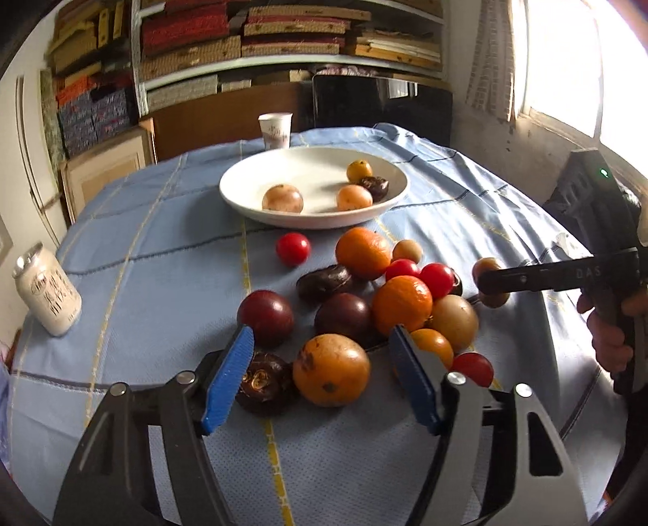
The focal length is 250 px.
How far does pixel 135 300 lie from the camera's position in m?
0.199

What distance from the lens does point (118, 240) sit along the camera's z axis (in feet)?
0.892

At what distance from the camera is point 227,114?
1058 mm

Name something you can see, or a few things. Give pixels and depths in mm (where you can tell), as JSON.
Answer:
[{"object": "white drink can", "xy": [48, 291]}, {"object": "orange fruit", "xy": [331, 369], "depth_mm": 123}, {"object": "blue tablecloth", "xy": [170, 259], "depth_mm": 244}, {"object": "paper cup", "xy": [275, 130], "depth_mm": 466}, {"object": "white oval bowl", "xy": [243, 190], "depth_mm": 330}]

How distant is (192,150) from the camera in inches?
42.94

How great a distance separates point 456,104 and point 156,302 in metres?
1.915

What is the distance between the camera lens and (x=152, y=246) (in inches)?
10.26

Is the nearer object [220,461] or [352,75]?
[220,461]

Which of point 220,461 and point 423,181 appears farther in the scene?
point 423,181

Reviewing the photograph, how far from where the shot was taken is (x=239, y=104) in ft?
3.448

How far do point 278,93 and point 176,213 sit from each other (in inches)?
44.40

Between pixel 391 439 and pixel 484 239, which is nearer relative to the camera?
pixel 391 439

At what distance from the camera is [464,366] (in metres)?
0.129

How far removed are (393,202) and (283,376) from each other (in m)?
0.205

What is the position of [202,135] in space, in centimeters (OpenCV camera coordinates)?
(-61.8, -69.0, 107.1)

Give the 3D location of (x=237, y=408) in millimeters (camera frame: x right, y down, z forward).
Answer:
(-54, 92, 135)

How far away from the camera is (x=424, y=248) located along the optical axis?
0.257 metres

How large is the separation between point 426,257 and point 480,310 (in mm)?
82
